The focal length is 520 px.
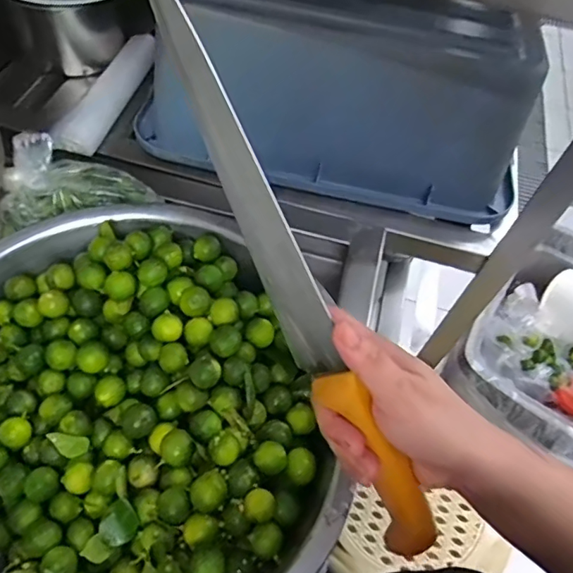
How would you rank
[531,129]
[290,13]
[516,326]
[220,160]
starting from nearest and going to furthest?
[220,160], [290,13], [516,326], [531,129]

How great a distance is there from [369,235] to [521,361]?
0.493 metres

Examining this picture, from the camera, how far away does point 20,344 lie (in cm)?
44.4

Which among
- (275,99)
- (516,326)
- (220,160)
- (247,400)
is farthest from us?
(516,326)

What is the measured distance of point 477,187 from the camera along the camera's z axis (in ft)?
2.093

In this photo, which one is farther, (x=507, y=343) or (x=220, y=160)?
(x=507, y=343)

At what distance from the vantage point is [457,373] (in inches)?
33.08

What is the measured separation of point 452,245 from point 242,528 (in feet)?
1.371

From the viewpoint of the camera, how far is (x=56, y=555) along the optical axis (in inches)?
14.68

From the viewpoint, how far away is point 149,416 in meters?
0.410

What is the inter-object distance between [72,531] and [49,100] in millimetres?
572

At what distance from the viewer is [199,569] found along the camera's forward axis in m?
0.354

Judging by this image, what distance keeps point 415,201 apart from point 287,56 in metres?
0.236

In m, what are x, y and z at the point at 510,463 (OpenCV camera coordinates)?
(0.119, 0.094, 0.283)

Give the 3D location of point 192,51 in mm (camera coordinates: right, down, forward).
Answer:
(-44, -109, 235)

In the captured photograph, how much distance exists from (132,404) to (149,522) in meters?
0.094

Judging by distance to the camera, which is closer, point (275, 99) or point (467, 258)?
point (275, 99)

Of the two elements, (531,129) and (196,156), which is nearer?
(196,156)

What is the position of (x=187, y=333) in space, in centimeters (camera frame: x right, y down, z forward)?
(-8.2, 3.8, 43.2)

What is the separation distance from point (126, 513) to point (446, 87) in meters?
0.500

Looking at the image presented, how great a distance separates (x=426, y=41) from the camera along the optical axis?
0.518 meters

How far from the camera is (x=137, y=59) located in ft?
2.419

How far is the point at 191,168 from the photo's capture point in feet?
2.139
